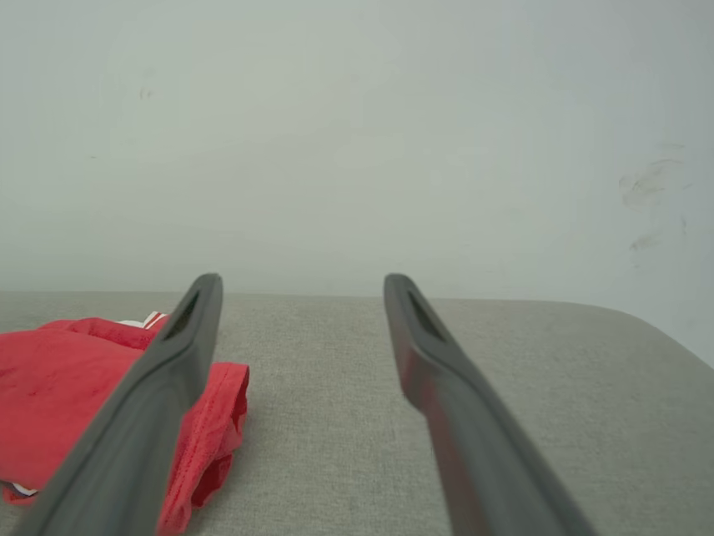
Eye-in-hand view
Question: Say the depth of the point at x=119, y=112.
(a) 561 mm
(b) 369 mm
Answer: (a) 561 mm

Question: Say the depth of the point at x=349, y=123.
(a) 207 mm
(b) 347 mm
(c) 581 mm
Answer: (c) 581 mm

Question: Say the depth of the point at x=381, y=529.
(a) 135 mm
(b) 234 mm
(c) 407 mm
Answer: (b) 234 mm

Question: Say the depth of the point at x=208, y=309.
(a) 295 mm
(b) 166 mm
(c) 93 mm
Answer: (c) 93 mm

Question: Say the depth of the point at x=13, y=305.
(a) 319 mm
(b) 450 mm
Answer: (b) 450 mm

